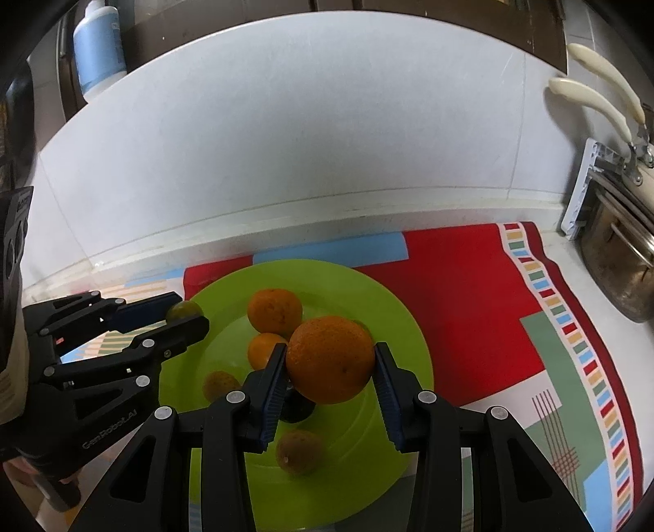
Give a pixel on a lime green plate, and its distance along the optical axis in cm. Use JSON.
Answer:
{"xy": [393, 311], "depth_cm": 18.5}

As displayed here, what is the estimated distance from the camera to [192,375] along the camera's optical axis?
171 mm

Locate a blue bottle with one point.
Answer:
[98,45]

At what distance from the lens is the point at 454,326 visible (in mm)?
188

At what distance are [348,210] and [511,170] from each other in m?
0.210

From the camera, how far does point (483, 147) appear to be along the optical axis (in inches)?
8.11

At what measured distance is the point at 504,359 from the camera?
0.160m

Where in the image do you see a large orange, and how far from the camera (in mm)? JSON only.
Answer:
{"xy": [330, 360], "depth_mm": 97}

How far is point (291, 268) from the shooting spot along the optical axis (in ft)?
0.756

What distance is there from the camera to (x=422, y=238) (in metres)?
0.249

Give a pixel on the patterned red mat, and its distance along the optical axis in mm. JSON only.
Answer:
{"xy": [470, 295], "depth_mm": 205}

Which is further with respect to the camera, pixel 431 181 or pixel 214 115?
pixel 431 181

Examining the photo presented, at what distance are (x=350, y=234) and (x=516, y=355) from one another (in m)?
0.195

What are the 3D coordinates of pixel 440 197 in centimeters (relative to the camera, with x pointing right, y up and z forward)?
(11.9, 9.1, 24.4)

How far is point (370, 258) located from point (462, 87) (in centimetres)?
20.0

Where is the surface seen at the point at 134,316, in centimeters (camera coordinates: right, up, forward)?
(-12.8, -2.3, 12.6)

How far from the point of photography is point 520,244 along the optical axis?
23.9cm

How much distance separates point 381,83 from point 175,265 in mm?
285

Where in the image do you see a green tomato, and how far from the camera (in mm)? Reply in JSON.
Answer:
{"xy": [184, 310], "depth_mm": 147}

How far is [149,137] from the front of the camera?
0.163m

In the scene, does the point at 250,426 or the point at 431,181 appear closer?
the point at 250,426

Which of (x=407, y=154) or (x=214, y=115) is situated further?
(x=407, y=154)
